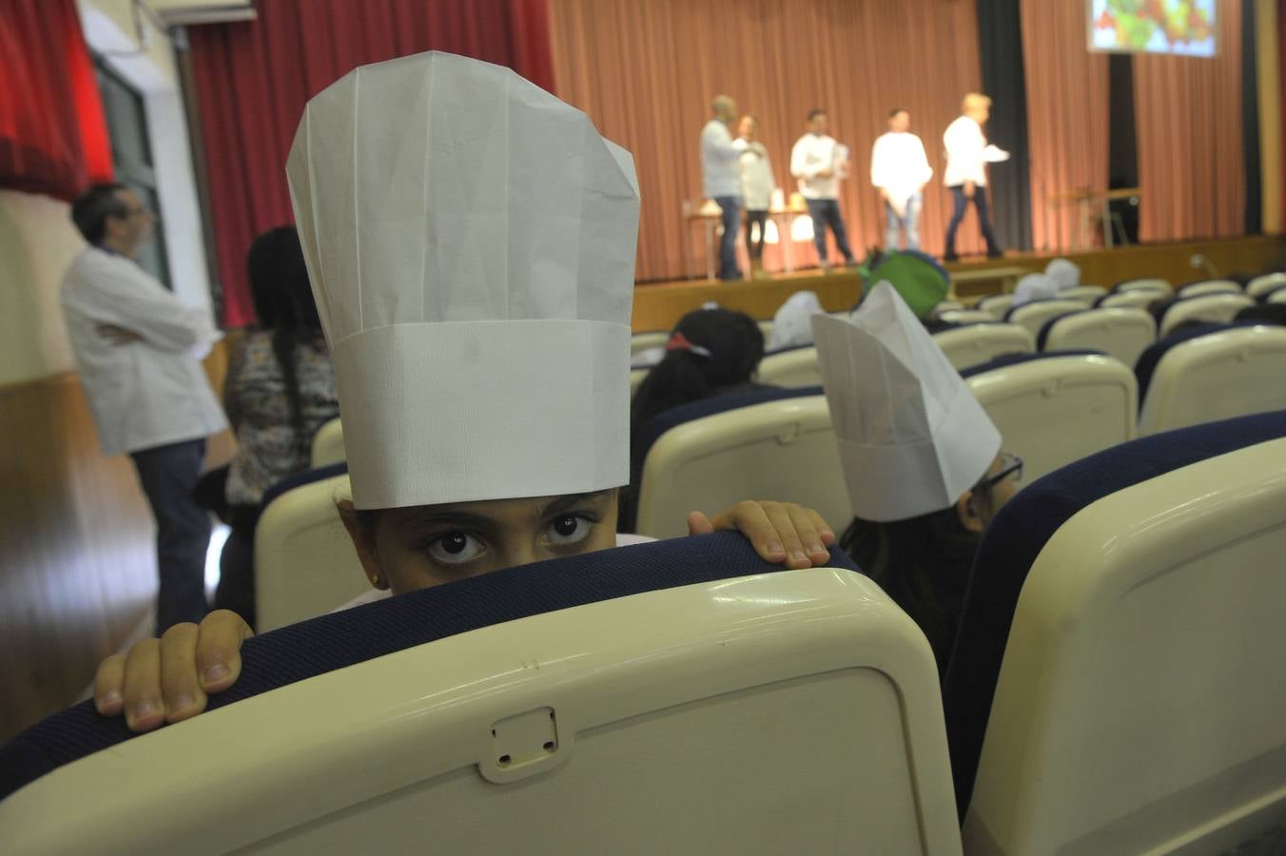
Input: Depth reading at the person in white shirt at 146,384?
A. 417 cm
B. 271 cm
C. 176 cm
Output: A
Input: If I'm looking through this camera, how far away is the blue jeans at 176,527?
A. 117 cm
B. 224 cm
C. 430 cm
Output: C
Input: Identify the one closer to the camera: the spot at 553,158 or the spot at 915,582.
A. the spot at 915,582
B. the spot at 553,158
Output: B
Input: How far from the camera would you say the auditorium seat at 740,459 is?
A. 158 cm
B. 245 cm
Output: B
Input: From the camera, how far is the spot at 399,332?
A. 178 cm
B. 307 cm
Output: A
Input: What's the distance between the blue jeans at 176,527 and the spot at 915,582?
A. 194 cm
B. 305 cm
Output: B
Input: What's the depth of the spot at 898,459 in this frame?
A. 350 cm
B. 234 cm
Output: B
